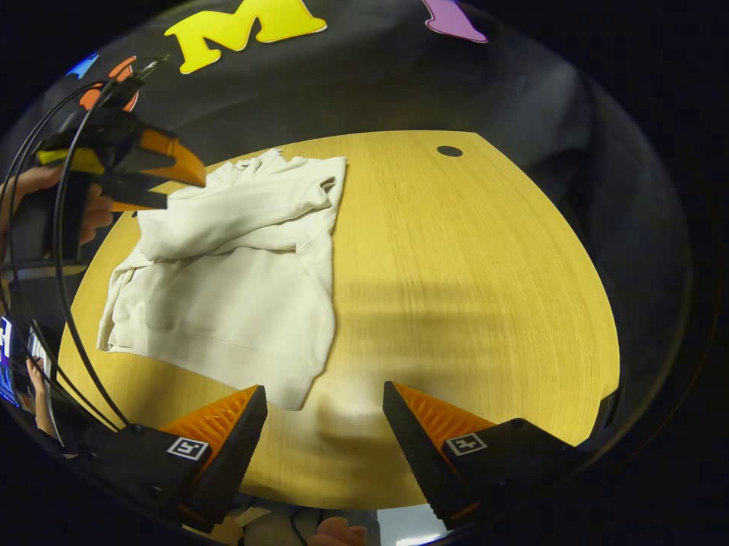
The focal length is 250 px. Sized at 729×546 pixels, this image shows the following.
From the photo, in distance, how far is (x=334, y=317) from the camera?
249 mm

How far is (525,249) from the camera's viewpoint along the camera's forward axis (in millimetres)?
287

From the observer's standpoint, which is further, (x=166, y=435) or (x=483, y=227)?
(x=483, y=227)

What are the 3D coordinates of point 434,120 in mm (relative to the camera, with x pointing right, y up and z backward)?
(204, 449, -505)

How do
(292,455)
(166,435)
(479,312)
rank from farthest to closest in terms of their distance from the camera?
(479,312), (292,455), (166,435)

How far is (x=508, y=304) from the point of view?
9.66 inches

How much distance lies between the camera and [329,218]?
12.95 inches

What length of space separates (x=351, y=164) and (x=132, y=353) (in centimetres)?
54.6

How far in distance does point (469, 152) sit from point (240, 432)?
2.023 feet

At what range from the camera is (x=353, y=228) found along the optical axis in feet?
1.09

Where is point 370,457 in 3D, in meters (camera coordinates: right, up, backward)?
(0.015, -0.192, -0.165)

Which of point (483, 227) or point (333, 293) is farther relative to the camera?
point (483, 227)

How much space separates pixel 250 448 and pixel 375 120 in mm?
693

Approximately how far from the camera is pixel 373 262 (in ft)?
0.97

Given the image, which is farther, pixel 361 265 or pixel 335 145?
pixel 335 145

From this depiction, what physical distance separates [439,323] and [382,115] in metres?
0.56

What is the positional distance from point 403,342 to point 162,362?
0.31 m

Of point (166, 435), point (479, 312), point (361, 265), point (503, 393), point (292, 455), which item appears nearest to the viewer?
point (166, 435)

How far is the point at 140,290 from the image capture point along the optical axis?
0.857 ft

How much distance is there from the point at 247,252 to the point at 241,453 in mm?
278

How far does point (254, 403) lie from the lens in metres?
0.11

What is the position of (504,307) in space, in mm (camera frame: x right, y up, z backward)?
(161, -42, -244)

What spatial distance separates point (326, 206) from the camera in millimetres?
338
